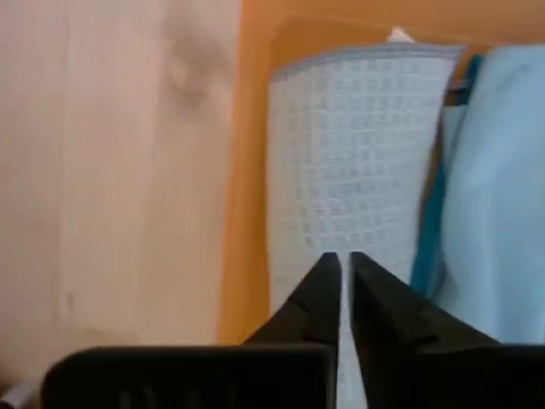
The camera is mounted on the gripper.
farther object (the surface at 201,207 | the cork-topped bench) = Cork-topped bench not found.
greater camera distance (the grey waffle-weave towel @ 352,170, the surface at 160,273) = surface at 160,273
light blue towel position in the image = 517,170
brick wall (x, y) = Not in view.
